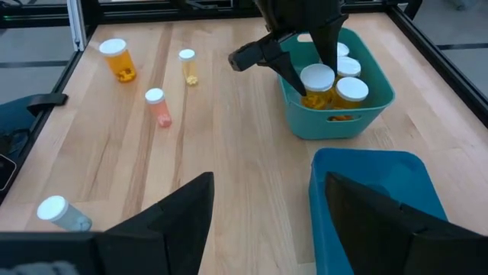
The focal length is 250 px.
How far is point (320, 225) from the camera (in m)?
0.252
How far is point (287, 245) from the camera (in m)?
0.288
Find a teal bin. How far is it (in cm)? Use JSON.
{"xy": [313, 126], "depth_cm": 34.4}
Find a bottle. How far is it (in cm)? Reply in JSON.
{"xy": [155, 95], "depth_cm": 35.3}
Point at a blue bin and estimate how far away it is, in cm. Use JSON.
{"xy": [392, 169], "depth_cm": 30.7}
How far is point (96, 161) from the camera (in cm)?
35.8
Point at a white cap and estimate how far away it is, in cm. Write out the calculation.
Pixel: (351, 88)
Edge pixels: (335, 89), (367, 89)
Apparent size = 367 - 335 = 32 px
Real size ~ 4.5 cm
Distance = focal length * real size / apparent size = 250 * 4.5 / 32 = 35.2 cm
